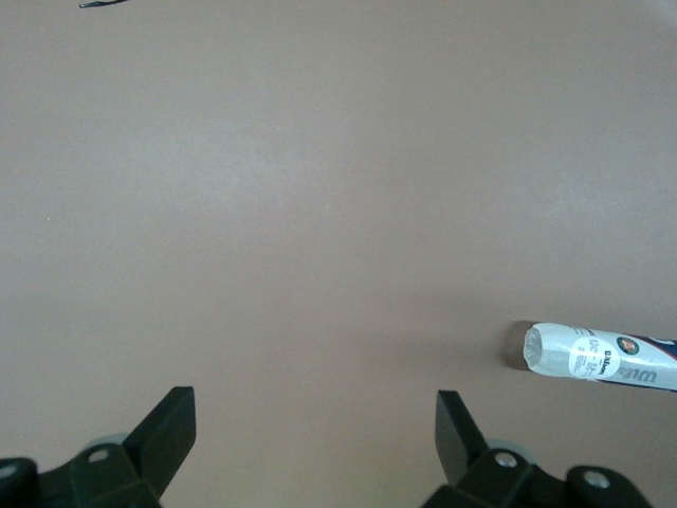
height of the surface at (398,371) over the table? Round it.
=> about 0 centimeters
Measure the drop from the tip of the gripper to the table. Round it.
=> about 47 centimeters
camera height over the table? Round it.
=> about 62 centimeters
